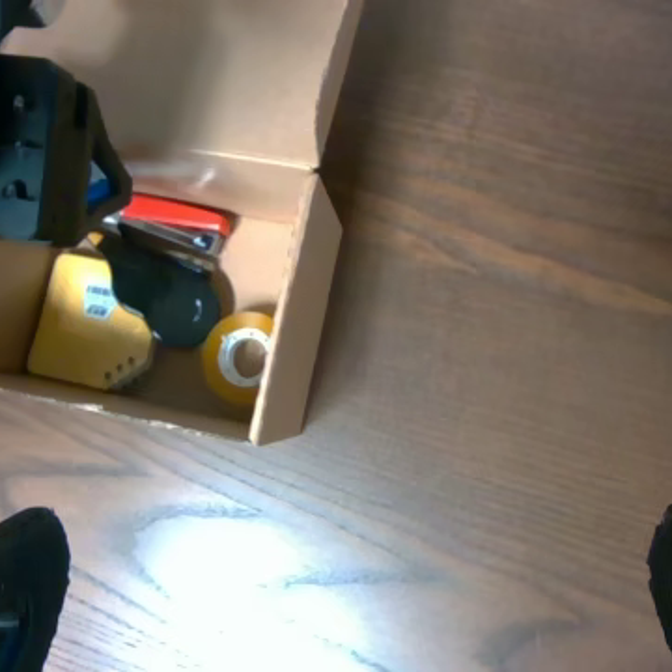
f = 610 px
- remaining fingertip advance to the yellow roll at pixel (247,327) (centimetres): 26.3
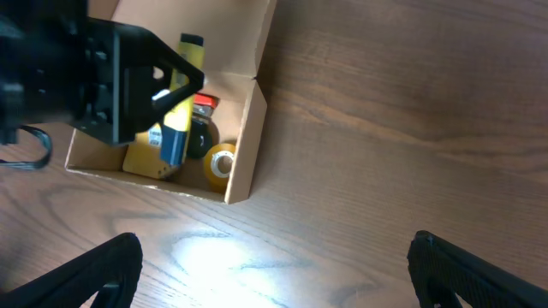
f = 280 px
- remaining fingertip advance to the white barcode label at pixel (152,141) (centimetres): 28.2
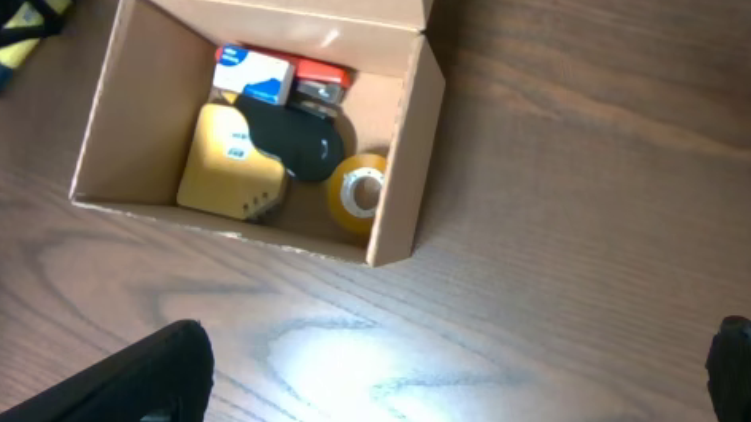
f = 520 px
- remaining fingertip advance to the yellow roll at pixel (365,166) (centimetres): 26.4
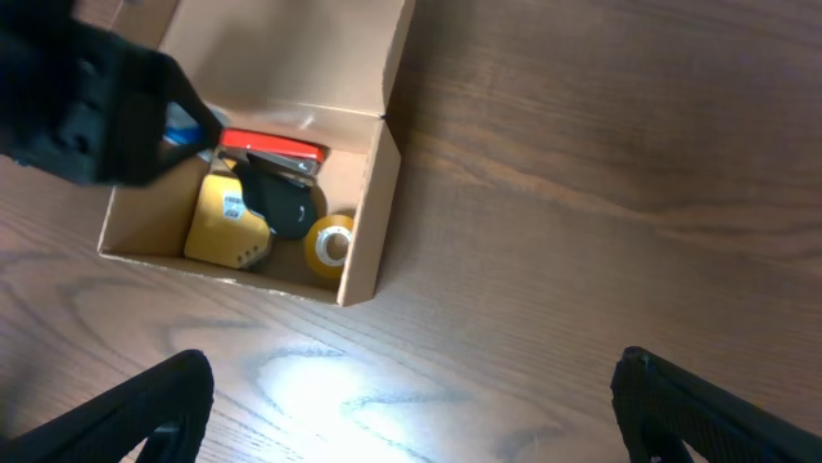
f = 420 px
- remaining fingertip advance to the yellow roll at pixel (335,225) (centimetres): 26.3
